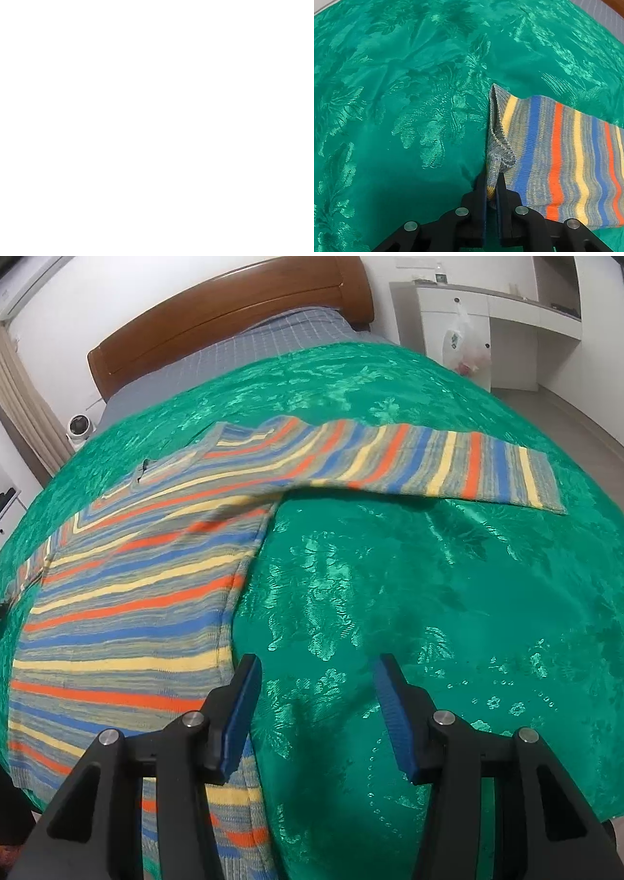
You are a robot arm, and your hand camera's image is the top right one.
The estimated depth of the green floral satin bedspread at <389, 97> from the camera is 13 cm.
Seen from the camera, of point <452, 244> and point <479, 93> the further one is point <479, 93>.
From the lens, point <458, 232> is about 6 cm away.
